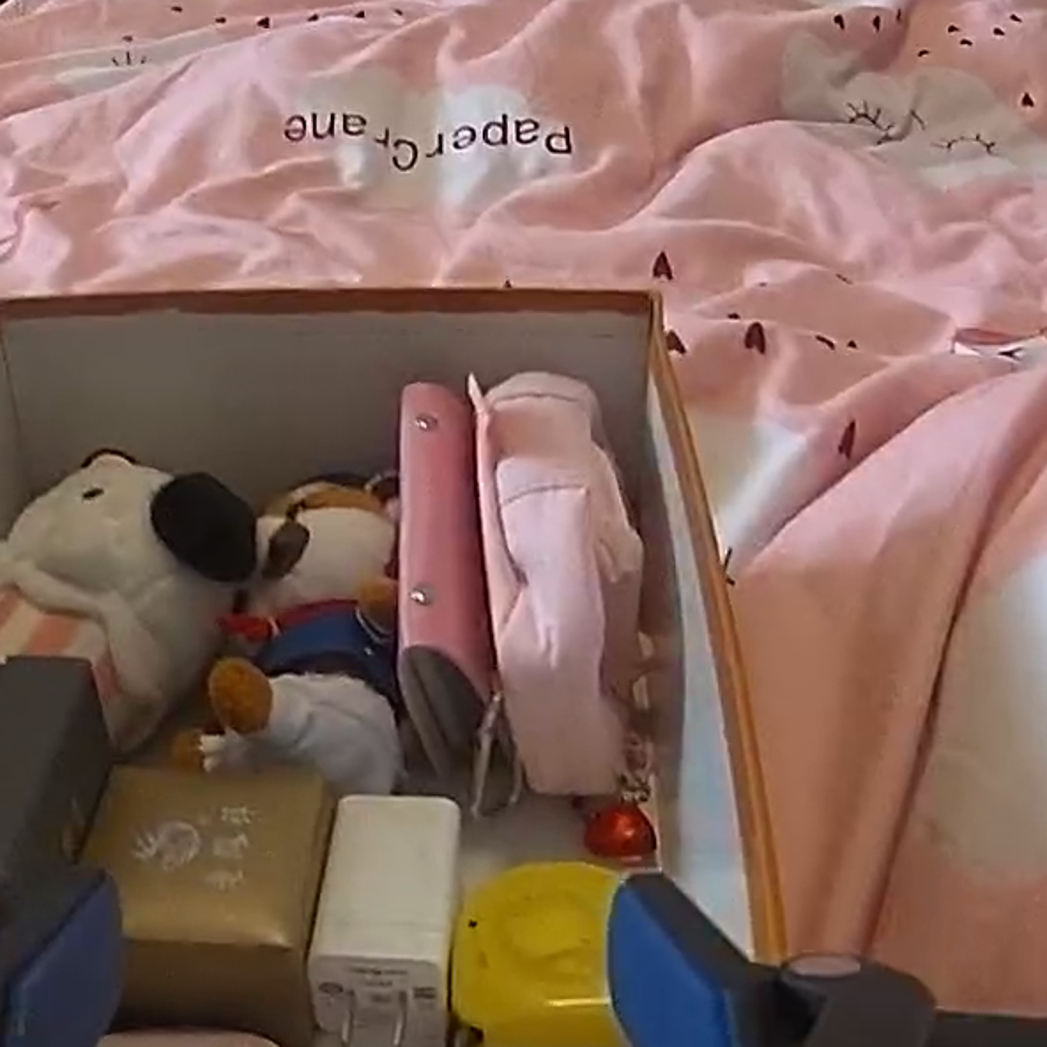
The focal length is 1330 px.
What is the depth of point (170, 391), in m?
0.428
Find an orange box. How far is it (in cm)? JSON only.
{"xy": [718, 632], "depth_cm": 27.5}
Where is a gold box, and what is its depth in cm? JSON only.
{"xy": [206, 871], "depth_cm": 30.8}
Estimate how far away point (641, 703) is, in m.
0.368
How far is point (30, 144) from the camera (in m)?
0.757
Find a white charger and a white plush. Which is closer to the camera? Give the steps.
White charger: at (386, 924), depth ≈ 30.6 cm
White plush: at (112, 545), depth ≈ 37.7 cm
Compare the depths: 30.6 < 37.7
Answer: white charger
